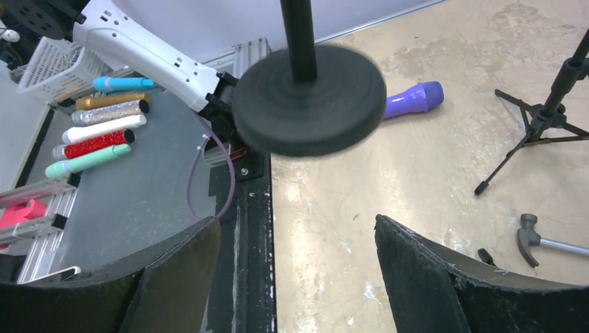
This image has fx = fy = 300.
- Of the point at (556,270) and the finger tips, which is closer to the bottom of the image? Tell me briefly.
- The point at (556,270) is nearer the bottom of the image than the finger tips.
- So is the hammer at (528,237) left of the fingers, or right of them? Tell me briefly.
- Hmm, right.
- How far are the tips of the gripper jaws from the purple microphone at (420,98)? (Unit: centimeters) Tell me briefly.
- My estimate: 42.5 cm.
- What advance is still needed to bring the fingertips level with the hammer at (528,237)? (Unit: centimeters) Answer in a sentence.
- I'd say 11.3 cm.
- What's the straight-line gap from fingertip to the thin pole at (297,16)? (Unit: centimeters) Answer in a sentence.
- That's about 10.9 cm.
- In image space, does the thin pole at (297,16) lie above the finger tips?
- Yes.
